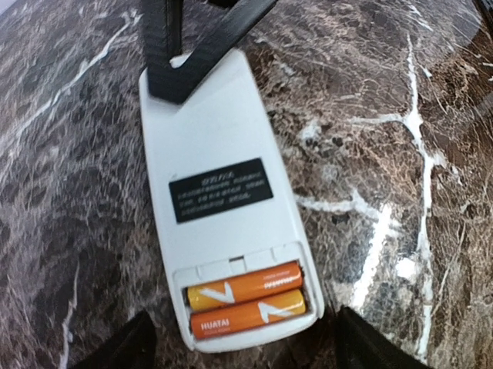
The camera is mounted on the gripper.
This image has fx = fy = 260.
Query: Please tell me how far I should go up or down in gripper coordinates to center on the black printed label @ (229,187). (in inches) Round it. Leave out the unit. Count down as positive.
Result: -2
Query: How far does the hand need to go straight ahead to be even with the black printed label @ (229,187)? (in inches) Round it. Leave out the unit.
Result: 1
